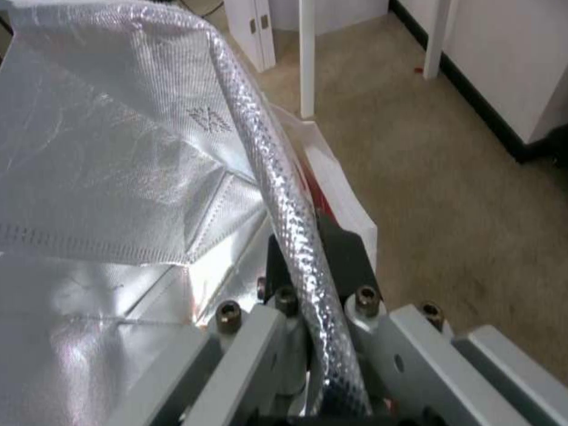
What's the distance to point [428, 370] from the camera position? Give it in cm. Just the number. 6.8
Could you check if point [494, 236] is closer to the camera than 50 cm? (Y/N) N
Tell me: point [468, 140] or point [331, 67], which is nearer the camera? point [468, 140]
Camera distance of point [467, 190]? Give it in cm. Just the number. 91.6
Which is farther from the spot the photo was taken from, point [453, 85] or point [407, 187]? point [453, 85]
